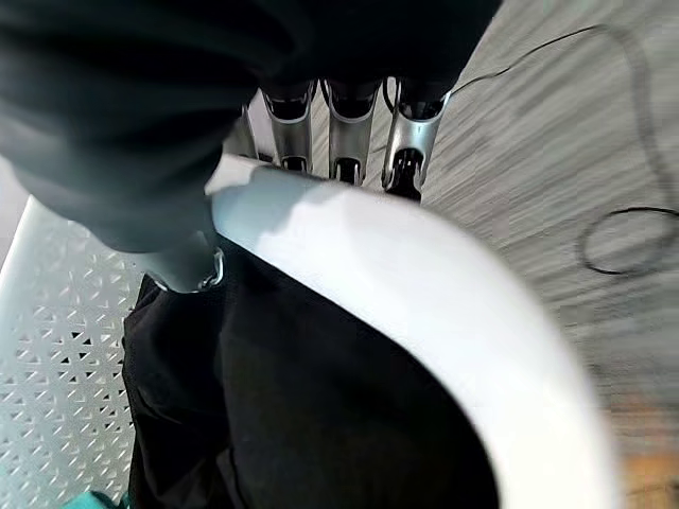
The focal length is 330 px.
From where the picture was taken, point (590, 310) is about 67.4 cm away.
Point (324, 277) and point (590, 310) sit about 80.9 cm from each other.
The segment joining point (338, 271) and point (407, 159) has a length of 7.0 cm.
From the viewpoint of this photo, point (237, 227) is 8.4 cm away.
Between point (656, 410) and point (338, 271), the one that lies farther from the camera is point (656, 410).
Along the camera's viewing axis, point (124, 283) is 20.7 cm out.
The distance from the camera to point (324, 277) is 7.1 cm.
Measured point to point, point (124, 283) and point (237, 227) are 16.0 cm apart.
